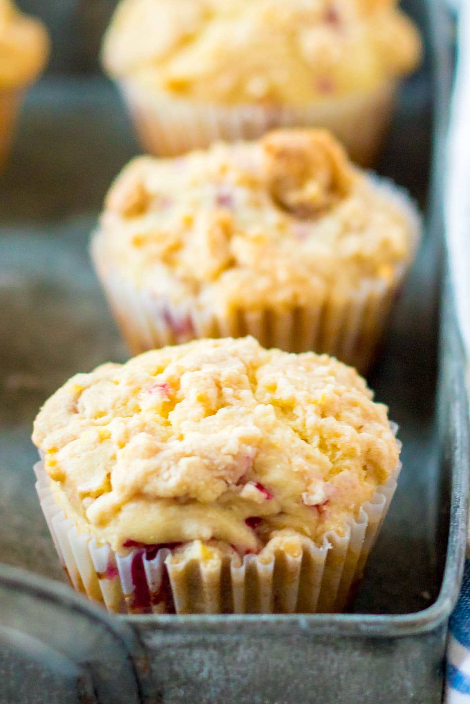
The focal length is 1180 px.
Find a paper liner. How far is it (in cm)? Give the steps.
Position in the image: (217, 577)
Endpoints: (63, 565), (361, 568)
Span in pixels = √((361 − 63)² + (568 − 565)²) = 298 px
Physical span ≈ 5.8 cm
Depth = focal length × physical span ÷ span in pixels = 1180 × 5.8 ÷ 298 = 23.0 cm
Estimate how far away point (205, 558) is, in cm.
22.0
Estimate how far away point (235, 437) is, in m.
0.224
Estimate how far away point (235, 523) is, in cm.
22.4
